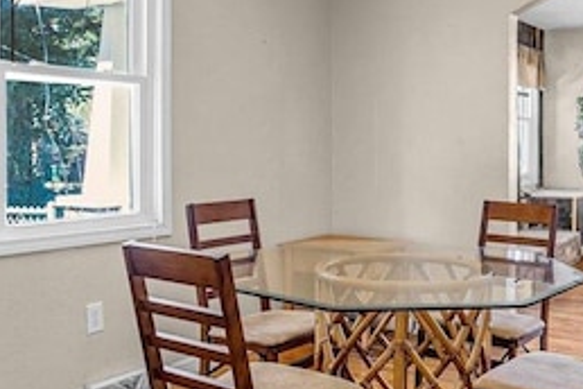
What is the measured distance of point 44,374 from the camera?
345 cm

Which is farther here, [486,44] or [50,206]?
[486,44]

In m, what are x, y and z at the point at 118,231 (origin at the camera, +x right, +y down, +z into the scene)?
(-0.74, 0.16, 3.72)

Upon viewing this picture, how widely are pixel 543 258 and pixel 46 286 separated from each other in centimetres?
198

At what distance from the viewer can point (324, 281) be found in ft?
8.92

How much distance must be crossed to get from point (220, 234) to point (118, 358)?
82 cm

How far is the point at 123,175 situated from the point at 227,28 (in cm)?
97

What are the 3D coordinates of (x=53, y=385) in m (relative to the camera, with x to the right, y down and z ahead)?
(-0.94, 0.76, 3.49)

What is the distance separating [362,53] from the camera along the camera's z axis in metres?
4.96

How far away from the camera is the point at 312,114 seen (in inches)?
195

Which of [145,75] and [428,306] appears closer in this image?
[428,306]

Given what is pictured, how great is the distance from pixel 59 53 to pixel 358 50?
2010mm

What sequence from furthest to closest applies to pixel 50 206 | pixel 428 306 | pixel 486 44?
pixel 486 44, pixel 50 206, pixel 428 306

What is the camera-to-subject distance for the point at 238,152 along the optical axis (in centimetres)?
437

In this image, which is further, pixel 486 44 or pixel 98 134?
pixel 486 44

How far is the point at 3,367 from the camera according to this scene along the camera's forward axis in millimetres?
3315

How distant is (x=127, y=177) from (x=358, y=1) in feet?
6.33

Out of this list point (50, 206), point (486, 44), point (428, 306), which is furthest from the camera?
point (486, 44)

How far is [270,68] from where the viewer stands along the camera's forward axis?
458 cm

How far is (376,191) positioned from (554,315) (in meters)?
1.38

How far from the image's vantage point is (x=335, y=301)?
7.90 ft

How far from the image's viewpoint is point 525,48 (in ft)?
26.0

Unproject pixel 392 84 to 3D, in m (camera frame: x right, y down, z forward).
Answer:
(0.61, -0.66, 4.85)
